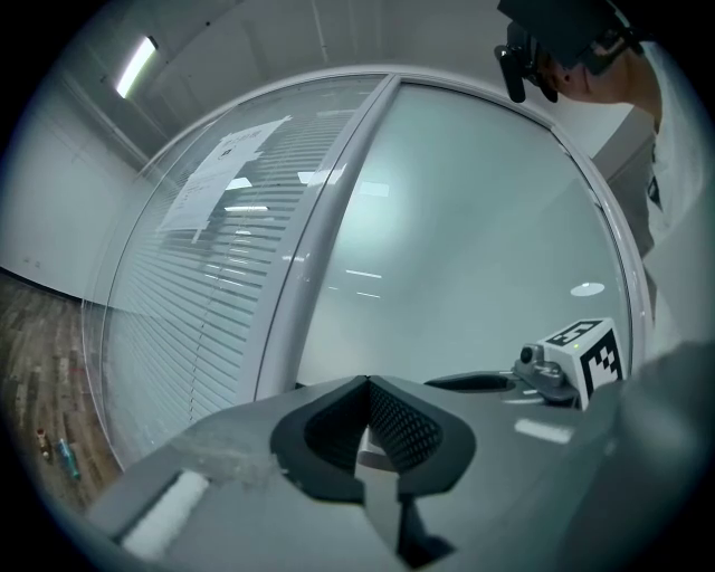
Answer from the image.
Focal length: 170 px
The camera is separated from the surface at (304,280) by 0.236 m.
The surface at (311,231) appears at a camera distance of 0.252 m.
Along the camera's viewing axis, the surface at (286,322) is 0.222 m out.
